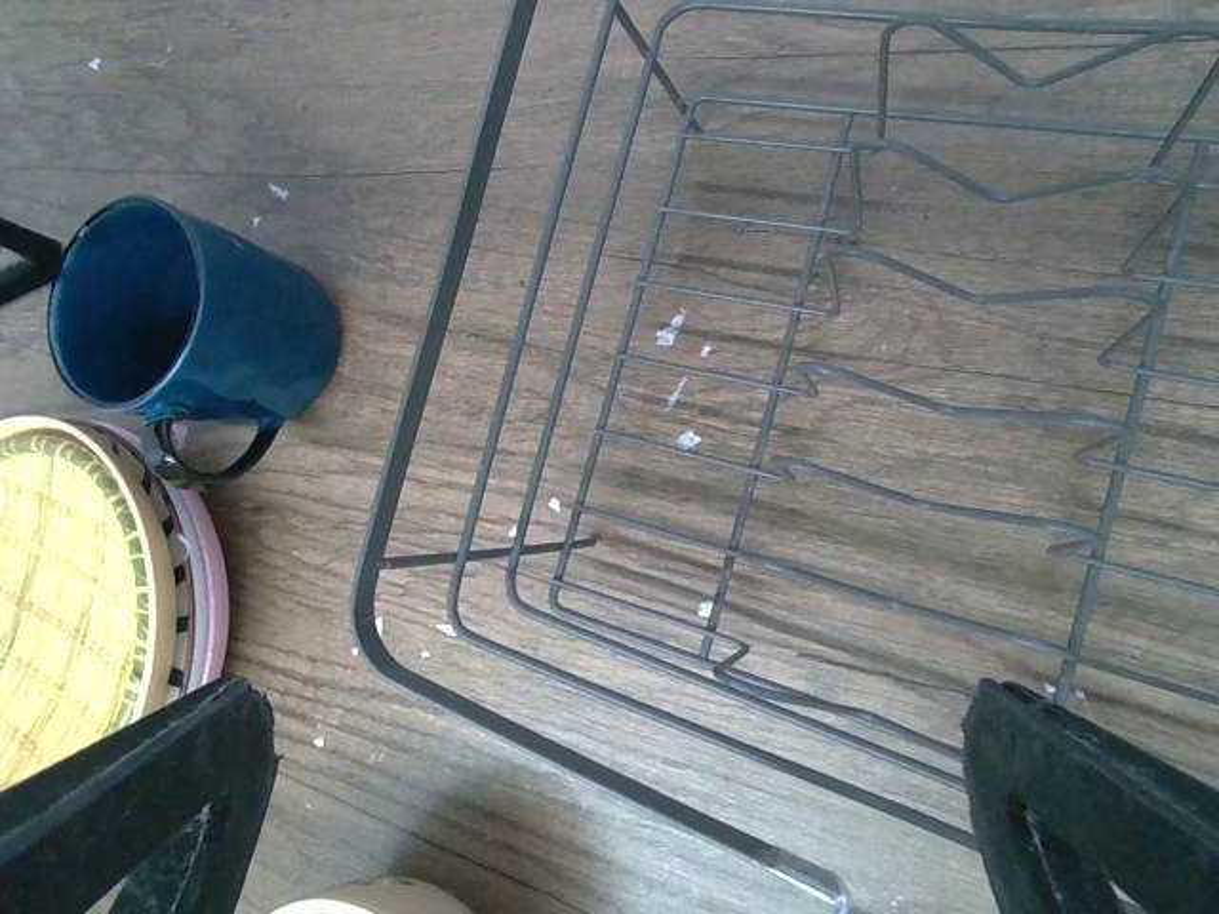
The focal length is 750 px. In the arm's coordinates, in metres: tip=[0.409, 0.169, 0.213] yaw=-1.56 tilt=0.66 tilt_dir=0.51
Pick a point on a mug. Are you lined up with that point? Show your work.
Mug: at (162, 280)
Where the gripper would land if lowered straight down: (798, 614)
Offset right in the picture ≈ -0.279 m
Offset up in the picture ≈ 0.146 m
Picture right, in the arm's axes = (cos(yaw), sin(yaw)) = (cos(-1.56), sin(-1.56)) = (0.011, -1.000)
Picture up, in the arm's axes = (-sin(yaw), cos(yaw)) = (1.000, 0.011)
Move = offset right · picture right + offset up · picture up = -0.279 · (0.011, -1.000) + 0.146 · (1.000, 0.011) = (0.143, 0.281) m
Goal = tip + move = (0.409, 0.169) + (0.143, 0.281) = (0.552, 0.450) m
Distance to move = √(0.143² + 0.281²) = 0.315 m
Lined up (within 0.02 m)? 0.315 ≥ 0.02, so no
